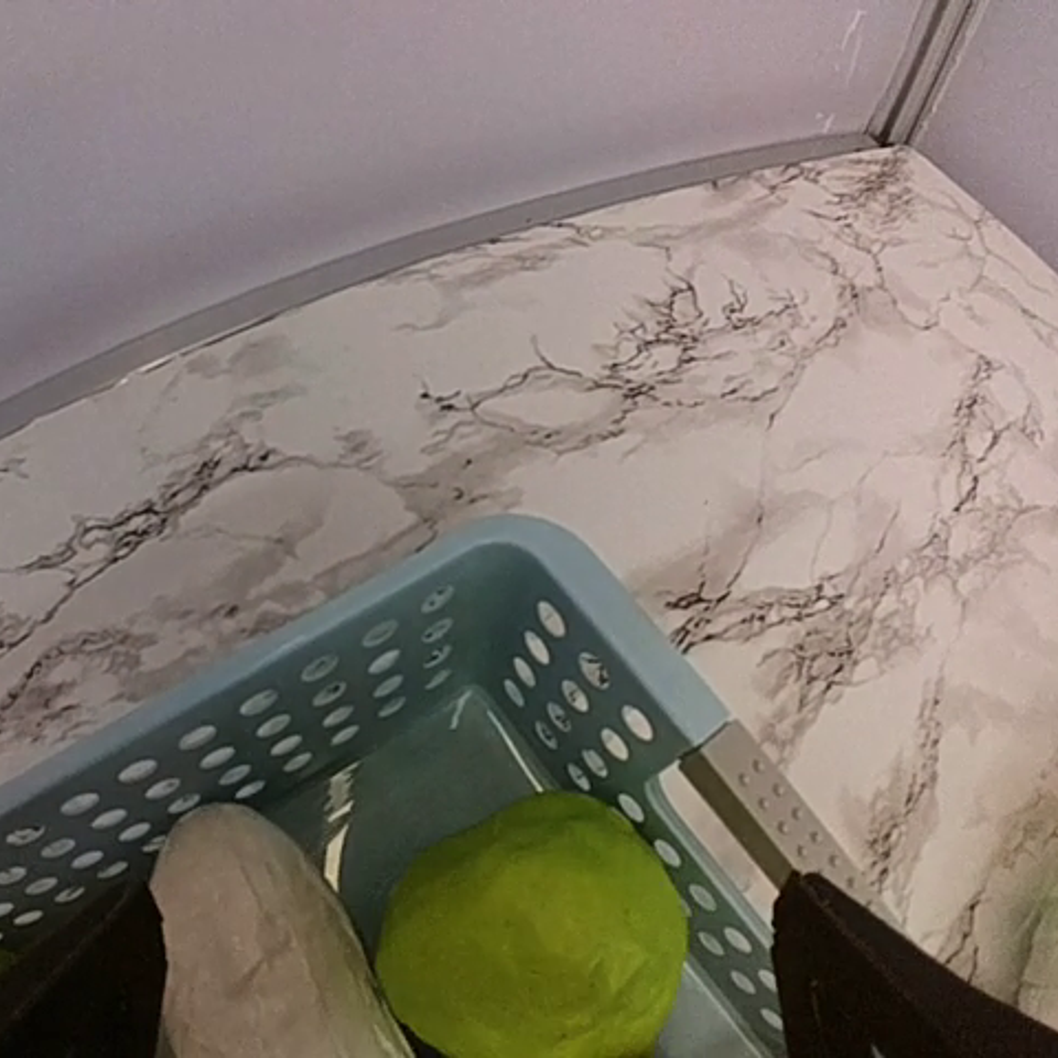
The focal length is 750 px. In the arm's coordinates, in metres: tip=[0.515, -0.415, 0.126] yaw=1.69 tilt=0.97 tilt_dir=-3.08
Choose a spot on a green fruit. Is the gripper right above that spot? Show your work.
Green fruit: pixel (532, 942)
Where the gripper would land: (452, 938)
Error right in the picture ≈ 0.016 m
Error up in the picture ≈ -0.001 m
Picture right, in the arm's axes = (cos(yaw), sin(yaw)) = (cos(1.69), sin(1.69)) = (-0.119, 0.993)
Picture up, in the arm's axes = (-sin(yaw), cos(yaw)) = (-0.993, -0.119)
Move = error right × picture right + error up × picture up = 0.016 × (-0.119, 0.993) + (-0.001) × (-0.993, -0.119) = (-0.001, 0.016) m
Goal = tip + move = (0.515, -0.415) + (-0.001, 0.016) = (0.514, -0.399) m
Distance to move = √((-0.001)² + 0.016²) = 0.016 m
Lined up (within 0.02 m)? 0.016 < 0.02, so yes
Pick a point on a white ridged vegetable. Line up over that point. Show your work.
White ridged vegetable: pixel (267, 968)
Where the gripper would land: (452, 938)
Error right in the picture ≈ -0.038 m
Error up in the picture ≈ -0.008 m
Picture right, in the arm's axes = (cos(yaw), sin(yaw)) = (cos(1.69), sin(1.69)) = (-0.119, 0.993)
Picture up, in the arm's axes = (-sin(yaw), cos(yaw)) = (-0.993, -0.119)
Move = error right × picture right + error up × picture up = -0.038 × (-0.119, 0.993) + (-0.008) × (-0.993, -0.119) = (0.012, -0.037) m
Goal = tip + move = (0.515, -0.415) + (0.012, -0.037) = (0.527, -0.452) m
Distance to move = √(0.012² + (-0.037)²) = 0.039 m
Lined up before moving (within 0.02 m)? 0.039 ≥ 0.02, so no
